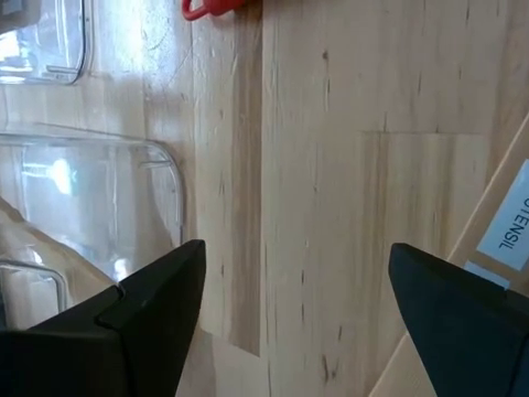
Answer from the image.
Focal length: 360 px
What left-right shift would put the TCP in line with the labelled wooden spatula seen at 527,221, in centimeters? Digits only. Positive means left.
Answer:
-6.2
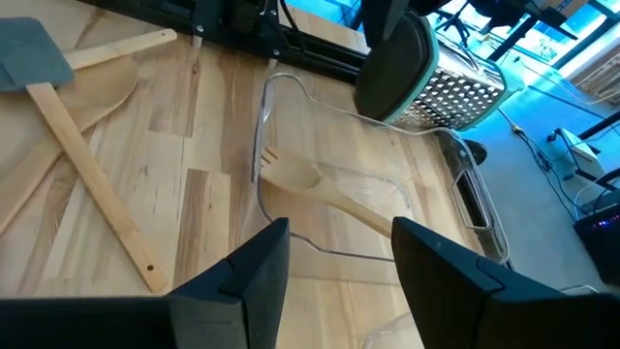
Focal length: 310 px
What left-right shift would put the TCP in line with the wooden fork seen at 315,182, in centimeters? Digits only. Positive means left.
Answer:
1.1
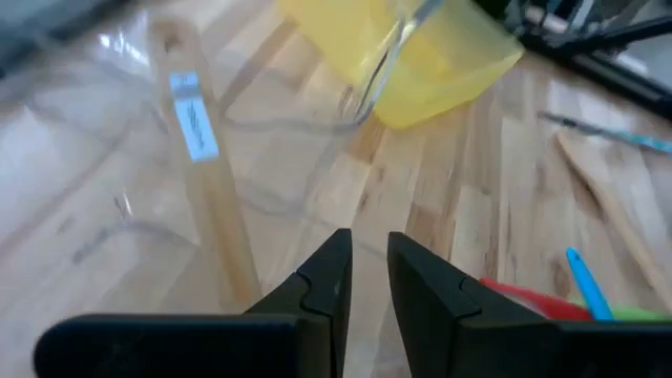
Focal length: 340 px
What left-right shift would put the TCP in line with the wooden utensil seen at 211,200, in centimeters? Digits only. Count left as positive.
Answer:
6.8
